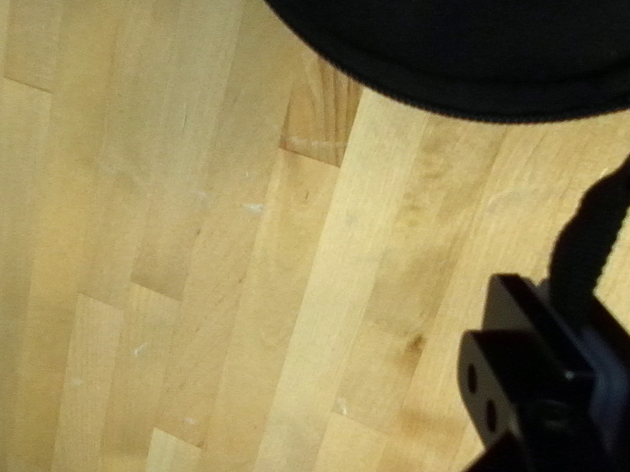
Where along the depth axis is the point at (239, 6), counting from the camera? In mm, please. About 307 millimetres from the camera.
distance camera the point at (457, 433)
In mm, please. It's about 327 millimetres away.
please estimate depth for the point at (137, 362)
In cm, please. It's roughly 36.7 centimetres from the lens.
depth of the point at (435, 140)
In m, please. Depth: 0.298 metres.
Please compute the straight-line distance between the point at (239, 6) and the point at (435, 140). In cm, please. It's about 9.6 centimetres.
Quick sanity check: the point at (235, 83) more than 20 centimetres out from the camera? Yes
